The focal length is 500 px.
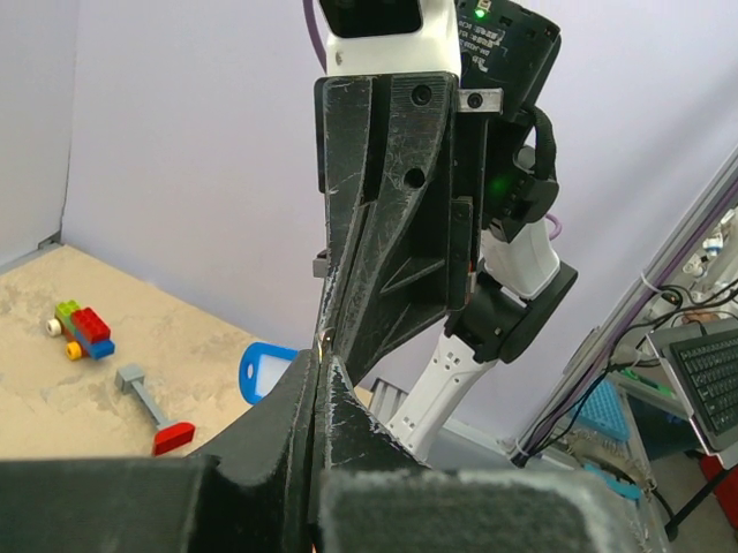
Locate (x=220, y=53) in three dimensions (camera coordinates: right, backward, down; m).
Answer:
(-0.242, -0.794, -0.363)

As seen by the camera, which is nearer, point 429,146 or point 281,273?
point 429,146

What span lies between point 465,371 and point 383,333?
41.1 centimetres

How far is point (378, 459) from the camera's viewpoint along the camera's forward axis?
0.075m

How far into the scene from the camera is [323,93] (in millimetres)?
199

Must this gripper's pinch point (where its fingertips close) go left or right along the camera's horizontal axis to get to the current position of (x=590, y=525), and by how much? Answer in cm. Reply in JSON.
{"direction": "right", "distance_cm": 2.9}

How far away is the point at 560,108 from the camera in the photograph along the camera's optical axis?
71.0cm

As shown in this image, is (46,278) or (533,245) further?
(46,278)

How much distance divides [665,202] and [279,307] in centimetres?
67.0

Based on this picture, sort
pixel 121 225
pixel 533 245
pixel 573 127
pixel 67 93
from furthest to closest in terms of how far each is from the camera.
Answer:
pixel 121 225 > pixel 67 93 > pixel 573 127 > pixel 533 245

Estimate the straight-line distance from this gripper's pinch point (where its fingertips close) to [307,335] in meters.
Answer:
0.849

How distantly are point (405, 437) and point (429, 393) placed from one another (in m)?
0.068

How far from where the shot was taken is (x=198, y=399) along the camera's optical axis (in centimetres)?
79.4

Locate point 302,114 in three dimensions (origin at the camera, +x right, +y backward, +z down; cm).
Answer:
(-10.9, -80.5, -26.4)

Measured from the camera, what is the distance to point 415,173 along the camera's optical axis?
0.185 meters

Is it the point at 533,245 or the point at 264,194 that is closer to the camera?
the point at 533,245

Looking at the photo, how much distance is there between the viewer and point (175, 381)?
806 mm

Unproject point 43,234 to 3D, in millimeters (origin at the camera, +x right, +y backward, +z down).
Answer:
(-662, -969, -85)

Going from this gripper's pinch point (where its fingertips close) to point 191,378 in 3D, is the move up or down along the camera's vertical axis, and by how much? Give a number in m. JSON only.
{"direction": "down", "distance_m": 0.148}

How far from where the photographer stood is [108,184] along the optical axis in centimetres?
94.8

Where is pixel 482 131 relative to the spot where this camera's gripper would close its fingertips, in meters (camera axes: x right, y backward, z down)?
(0.062, -0.063, -0.086)

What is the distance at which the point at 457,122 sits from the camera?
8.36 inches

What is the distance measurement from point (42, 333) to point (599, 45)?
0.939 metres

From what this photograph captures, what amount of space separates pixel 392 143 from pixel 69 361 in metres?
0.770

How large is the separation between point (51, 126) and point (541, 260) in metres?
0.869

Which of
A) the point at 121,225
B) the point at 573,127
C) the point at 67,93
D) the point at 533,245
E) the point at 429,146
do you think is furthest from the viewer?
the point at 121,225

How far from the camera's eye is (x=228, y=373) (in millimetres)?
868
